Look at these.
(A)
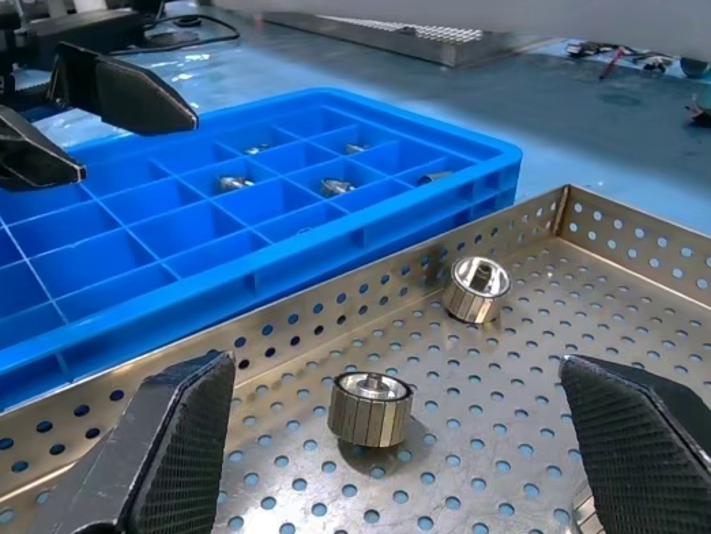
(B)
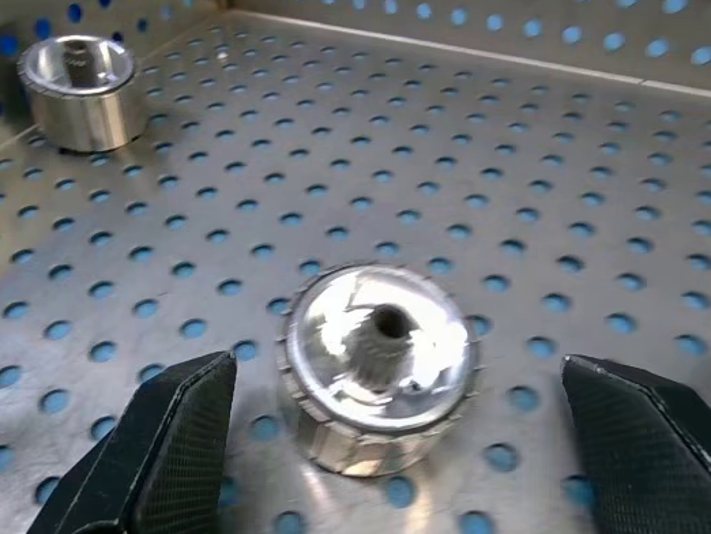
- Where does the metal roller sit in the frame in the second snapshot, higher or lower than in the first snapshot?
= higher
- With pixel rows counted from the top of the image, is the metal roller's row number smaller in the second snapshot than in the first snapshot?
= yes
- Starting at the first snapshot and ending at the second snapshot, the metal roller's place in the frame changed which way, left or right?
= left
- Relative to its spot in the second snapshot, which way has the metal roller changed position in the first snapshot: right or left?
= right
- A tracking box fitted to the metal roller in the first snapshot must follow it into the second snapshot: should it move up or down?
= up
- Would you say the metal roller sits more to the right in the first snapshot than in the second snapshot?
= yes
